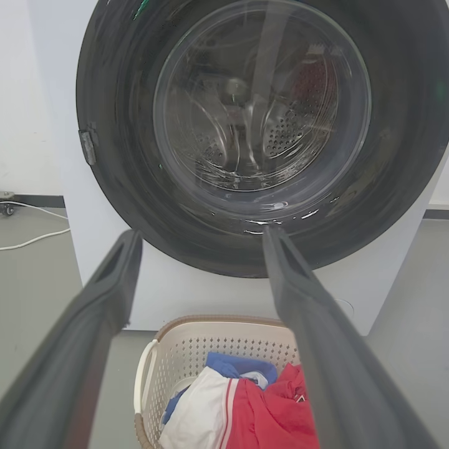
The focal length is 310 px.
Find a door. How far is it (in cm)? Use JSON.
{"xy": [411, 125], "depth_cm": 39.1}
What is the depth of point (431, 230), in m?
1.123
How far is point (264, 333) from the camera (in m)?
0.553
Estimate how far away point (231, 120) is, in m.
0.481
